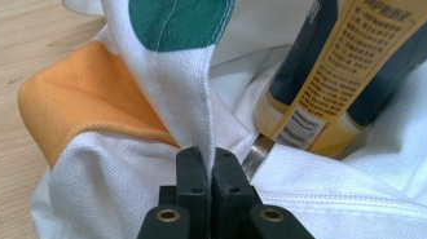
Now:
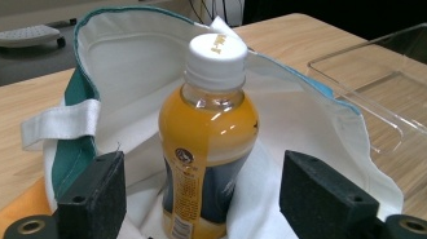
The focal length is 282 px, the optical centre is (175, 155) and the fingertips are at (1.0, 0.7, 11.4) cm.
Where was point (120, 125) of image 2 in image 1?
out of view
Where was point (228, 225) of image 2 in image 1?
[394, 127]
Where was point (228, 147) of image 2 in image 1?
out of view
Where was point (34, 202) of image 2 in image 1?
[88, 66]
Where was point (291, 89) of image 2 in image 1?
out of view
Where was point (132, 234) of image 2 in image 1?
[235, 128]
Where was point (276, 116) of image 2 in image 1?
out of view
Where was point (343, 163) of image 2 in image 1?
out of view
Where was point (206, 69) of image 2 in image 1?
out of view
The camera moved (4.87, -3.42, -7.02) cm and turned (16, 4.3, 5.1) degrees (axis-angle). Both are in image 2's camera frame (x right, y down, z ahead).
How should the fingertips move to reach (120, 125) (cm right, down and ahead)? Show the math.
Same point in image 1: out of view, so can't triangulate
Depth ~ 24.3 cm
Right of the camera = (x - centre x) * depth / focal length = (120 - 175) * 24.3 / 282 = -4.7 cm
Down from the camera = (y - centre y) * depth / focal length = (125 - 155) * 24.3 / 282 = -2.6 cm
From the fingertips = (right, down, depth) - fingertips = (-4.7, -2.6, 24.3) - (1.0, 0.7, 11.4) = (-5.7, -3.3, 12.9) cm
If I closed now, would that point be between the fingertips? no
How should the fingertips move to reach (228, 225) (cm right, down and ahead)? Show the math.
Same point in image 1: (394, 127)
Lens distortion: small
Without the rotation = (394, 127) rotated by (-16, -4.3, -5.1) degrees = (363, 188)
Shift in x = 363 - 228 = 135 px
Pixels from centre = 363 - 175 = 188 px
Depth = (focal length * move right - pixels from centre * move ahead) / shift = (282 * 4.87 - 188 * (-7.02)) / 135 = (1373.34 - (-1319.76)) / 135 = 2693.1 / 135 = 19.9 cm
Right of the camera = (x - centre x) * depth / focal length = (228 - 175) * 19.9 / 282 = 3.7 cm
Down from the camera = (y - centre y) * depth / focal length = (225 - 155) * 19.9 / 282 = 4.9 cm
From the fingertips = (right, down, depth) - fingertips = (3.7, 4.9, 19.9) - (1.0, 0.7, 11.4) = (2.7, 4.2, 8.5) cm
If I closed now, would that point be between the fingertips? no
